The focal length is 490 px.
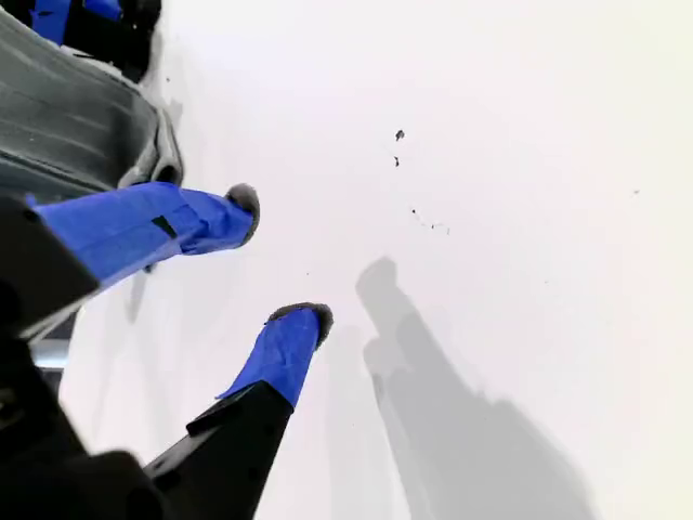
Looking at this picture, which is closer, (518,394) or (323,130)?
(518,394)

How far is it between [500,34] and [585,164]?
0.044m

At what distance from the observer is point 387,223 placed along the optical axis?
14.9cm

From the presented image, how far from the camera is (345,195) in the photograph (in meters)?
0.166

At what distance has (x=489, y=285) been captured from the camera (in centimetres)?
11.7

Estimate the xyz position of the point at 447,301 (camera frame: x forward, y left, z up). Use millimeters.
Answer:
(126, -25, -11)

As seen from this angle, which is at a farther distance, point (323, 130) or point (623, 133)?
point (323, 130)

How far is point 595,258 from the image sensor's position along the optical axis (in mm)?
97

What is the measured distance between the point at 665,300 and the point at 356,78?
0.394 feet

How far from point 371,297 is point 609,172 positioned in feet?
0.243

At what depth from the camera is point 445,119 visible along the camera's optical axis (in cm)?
13.4

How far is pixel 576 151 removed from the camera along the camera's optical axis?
103 millimetres

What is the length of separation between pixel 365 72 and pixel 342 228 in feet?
0.175

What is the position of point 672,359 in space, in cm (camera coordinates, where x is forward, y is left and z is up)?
(8.5, -5.6, -1.7)

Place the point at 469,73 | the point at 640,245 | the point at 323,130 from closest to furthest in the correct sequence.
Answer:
the point at 640,245
the point at 469,73
the point at 323,130

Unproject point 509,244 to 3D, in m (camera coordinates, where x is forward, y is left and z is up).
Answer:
(0.113, -0.037, 0.003)

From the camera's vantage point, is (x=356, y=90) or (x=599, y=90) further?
(x=356, y=90)

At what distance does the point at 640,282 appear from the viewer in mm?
90

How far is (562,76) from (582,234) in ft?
0.116

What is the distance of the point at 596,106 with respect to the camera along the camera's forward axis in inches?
3.96

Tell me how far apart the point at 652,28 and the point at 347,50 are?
106 mm

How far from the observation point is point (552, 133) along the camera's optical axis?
10.7 centimetres

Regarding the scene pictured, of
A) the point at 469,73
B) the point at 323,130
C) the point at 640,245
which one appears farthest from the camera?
the point at 323,130
